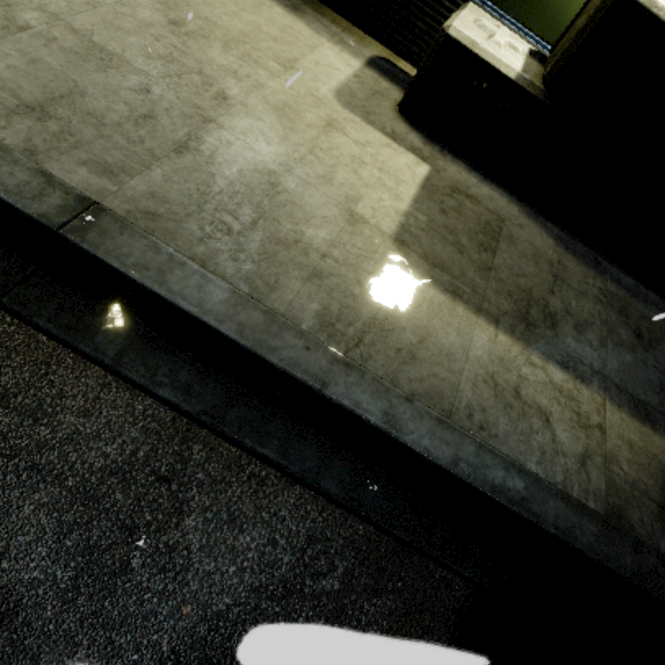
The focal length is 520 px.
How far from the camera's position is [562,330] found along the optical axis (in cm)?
431

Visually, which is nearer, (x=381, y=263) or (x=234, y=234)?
(x=234, y=234)

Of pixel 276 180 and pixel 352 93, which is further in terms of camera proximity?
pixel 352 93

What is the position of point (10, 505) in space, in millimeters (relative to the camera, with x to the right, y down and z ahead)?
(-1392, 747, 2463)

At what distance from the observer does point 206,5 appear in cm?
483

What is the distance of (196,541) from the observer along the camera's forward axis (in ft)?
8.72

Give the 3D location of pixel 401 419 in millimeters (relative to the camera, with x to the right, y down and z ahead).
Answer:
(426, 511, 3143)

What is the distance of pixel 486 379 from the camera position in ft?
11.9

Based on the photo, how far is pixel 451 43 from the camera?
14.8 feet

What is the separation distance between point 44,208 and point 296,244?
4.83 ft

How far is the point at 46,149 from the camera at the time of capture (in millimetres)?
3239

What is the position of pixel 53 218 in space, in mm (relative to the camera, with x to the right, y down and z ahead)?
(-1507, -636, 2974)

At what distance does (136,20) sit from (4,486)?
12.1 ft

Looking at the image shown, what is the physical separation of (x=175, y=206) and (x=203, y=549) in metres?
2.03

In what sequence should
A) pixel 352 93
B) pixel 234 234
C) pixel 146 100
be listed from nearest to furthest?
pixel 234 234 → pixel 146 100 → pixel 352 93

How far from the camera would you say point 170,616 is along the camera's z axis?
8.07 ft

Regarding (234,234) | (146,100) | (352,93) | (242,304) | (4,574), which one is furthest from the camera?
(352,93)

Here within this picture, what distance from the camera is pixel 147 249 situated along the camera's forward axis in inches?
122

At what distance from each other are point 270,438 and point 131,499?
2.43 feet

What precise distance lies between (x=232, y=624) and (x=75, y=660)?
628 millimetres

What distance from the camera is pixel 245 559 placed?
2.70 meters

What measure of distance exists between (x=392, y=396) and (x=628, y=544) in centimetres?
183

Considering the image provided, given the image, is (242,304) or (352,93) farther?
(352,93)
